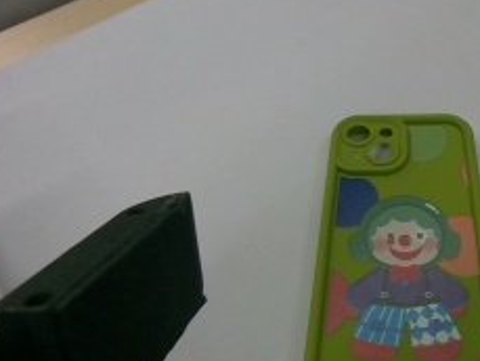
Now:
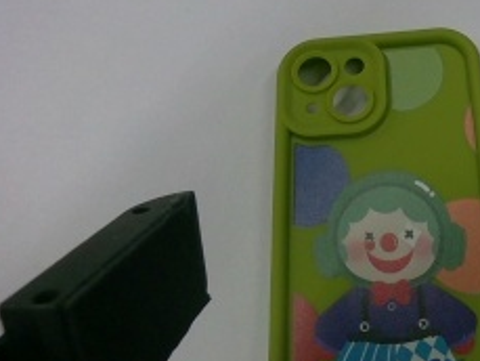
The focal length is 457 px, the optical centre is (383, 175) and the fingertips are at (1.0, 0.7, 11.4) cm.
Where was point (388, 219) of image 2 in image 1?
[405, 225]
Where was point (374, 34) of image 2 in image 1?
[400, 115]
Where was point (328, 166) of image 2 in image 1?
[363, 191]
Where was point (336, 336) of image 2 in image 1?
[362, 301]
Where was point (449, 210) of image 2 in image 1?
[449, 223]
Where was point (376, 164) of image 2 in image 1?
[398, 192]
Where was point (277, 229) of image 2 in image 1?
[323, 228]
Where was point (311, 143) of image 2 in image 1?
[353, 177]
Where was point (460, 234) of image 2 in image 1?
[456, 237]
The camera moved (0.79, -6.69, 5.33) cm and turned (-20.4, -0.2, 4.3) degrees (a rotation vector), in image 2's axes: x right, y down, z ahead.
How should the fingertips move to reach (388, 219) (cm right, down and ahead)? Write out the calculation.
Same point in image 1: (405, 225)
Lens distortion: small
Without the rotation = (405, 225) rotated by (20.4, 0.2, -4.3) degrees = (405, 58)
Parallax in y = 58 - 219 = -161 px
Pixels from centre = 58 - 175 = -117 px
Depth = (focal length × move down - pixels from centre × move ahead) / parallax = (457 × (-6.69) - (-117) × 5.33) / (-161) = (-3057.33 - (-623.61)) / (-161) = -2433.72 / (-161) = 15.1 cm
Right of the camera = (x - centre x) × depth / focal length = (388 - 383) × 15.1 / 457 = 0.2 cm
Down from the camera = (y - centre y) × depth / focal length = (219 - 175) × 15.1 / 457 = 1.5 cm
From the fingertips = (right, down, depth) - fingertips = (0.2, 1.5, 15.1) - (1.0, 0.7, 11.4) = (-0.8, 0.8, 3.7) cm
Would the fingertips close on that exact spot? no
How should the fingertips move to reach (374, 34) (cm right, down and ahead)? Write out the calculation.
Same point in image 1: (400, 115)
Lens distortion: small
Without the rotation = (400, 115) rotated by (20.4, 0.2, -4.3) degrees = (392, -68)
Parallax in y = -68 - 34 = -102 px
Pixels from centre = -68 - 175 = -243 px
Depth = (focal length × move down - pixels from centre × move ahead) / parallax = (457 × (-6.69) - (-243) × 5.33) / (-102) = (-3057.33 - (-1295.19)) / (-102) = -1762.14 / (-102) = 17.3 cm
Right of the camera = (x - centre x) × depth / focal length = (374 - 383) × 17.3 / 457 = -0.3 cm
Down from the camera = (y - centre y) × depth / focal length = (34 - 175) × 17.3 / 457 = -5.3 cm
From the fingertips = (right, down, depth) - fingertips = (-0.3, -5.3, 17.3) - (1.0, 0.7, 11.4) = (-1.3, -6.0, 5.9) cm
Would the fingertips close on that exact spot? no
